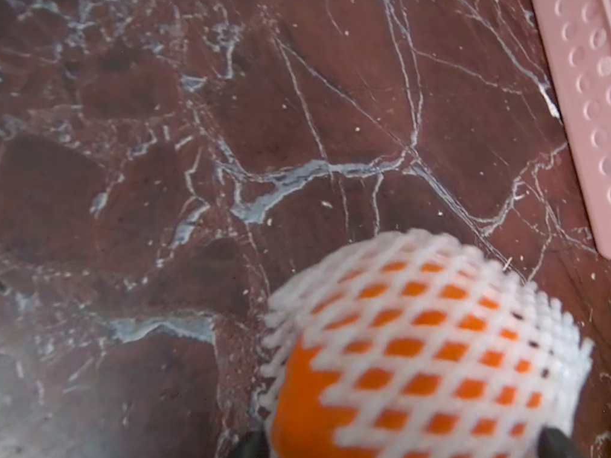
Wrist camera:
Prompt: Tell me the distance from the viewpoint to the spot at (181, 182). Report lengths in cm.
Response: 15.9 cm.

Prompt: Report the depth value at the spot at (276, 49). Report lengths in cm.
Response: 17.9 cm.

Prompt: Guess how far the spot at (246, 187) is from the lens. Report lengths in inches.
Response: 6.4 in.

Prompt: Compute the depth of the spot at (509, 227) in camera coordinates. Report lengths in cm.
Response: 18.6 cm.

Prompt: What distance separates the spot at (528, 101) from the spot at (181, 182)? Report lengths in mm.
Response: 183 mm.

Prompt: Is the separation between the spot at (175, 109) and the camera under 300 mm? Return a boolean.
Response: True

